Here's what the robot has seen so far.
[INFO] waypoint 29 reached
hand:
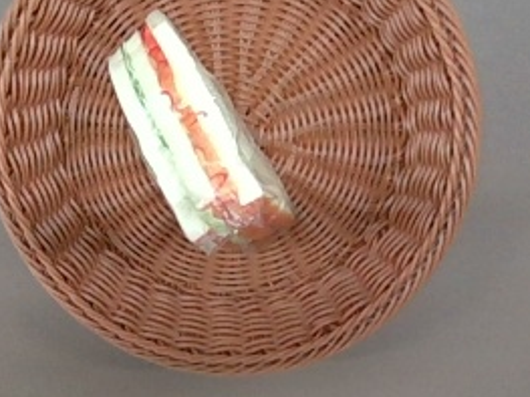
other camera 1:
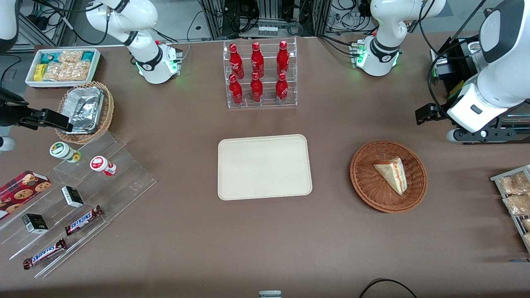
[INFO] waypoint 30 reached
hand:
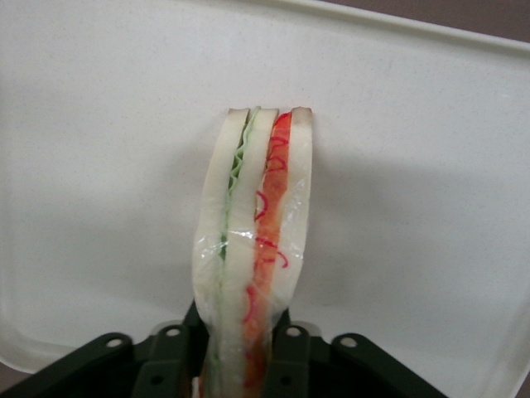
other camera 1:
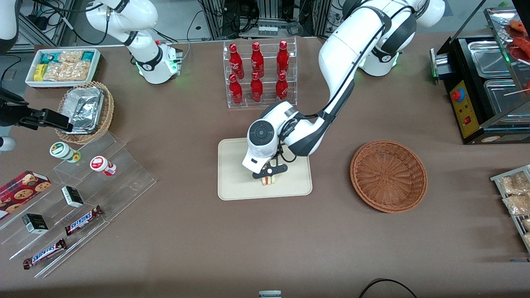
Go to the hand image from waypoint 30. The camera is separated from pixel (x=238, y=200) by thirteen centimetres.
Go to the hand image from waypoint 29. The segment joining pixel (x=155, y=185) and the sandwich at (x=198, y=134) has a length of ten centimetres.
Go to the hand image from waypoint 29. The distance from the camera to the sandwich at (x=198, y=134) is forty-two centimetres.
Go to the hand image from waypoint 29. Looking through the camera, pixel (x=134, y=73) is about forty-seven centimetres away.
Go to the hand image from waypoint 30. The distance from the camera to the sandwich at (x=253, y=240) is twelve centimetres.
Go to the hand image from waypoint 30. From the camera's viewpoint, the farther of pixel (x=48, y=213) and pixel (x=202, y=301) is pixel (x=48, y=213).
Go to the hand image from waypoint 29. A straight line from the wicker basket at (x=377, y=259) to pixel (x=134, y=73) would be nineteen centimetres long.
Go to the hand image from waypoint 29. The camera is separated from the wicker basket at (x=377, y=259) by fifty-one centimetres.
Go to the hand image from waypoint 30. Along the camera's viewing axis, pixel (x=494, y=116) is eighteen centimetres out.
